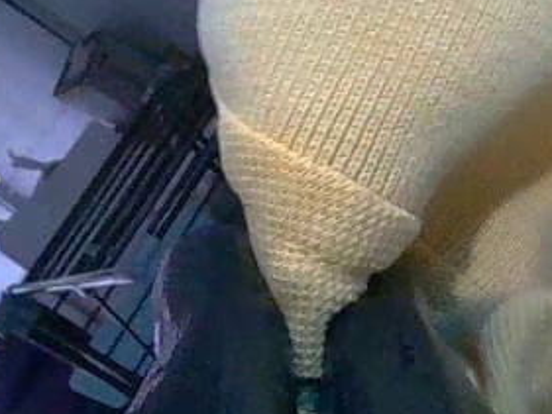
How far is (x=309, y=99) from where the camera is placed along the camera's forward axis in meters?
0.075

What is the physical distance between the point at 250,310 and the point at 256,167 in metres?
0.014

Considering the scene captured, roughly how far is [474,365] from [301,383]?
0.108 feet

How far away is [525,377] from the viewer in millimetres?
94

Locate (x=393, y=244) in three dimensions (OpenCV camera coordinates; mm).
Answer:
(11, 3, 73)

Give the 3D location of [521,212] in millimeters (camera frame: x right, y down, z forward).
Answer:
(34, 1, 111)

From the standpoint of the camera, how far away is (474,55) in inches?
3.08

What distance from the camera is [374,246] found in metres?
0.073

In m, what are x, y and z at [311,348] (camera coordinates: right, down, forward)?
(0.003, 0.013, 0.072)

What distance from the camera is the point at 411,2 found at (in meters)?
0.078

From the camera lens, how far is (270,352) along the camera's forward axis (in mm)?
67

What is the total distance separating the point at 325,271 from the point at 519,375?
0.117 ft

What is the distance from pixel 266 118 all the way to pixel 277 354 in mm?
22

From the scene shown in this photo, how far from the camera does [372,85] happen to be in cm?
7.5

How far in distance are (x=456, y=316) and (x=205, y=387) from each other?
0.158ft

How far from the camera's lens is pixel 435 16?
3.06 inches

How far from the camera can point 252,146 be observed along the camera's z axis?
75mm
